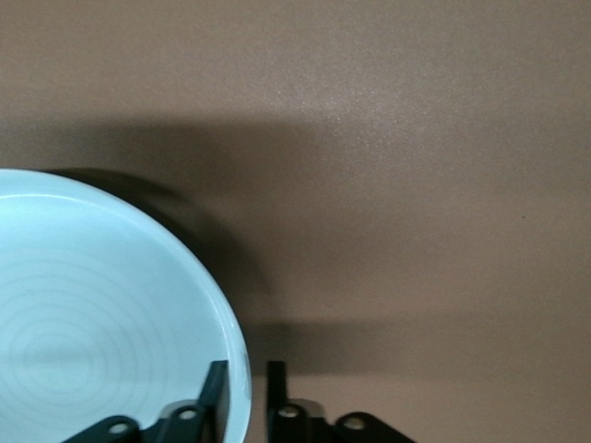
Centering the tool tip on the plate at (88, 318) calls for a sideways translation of 65 mm left.
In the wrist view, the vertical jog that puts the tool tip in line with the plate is 29 mm up.
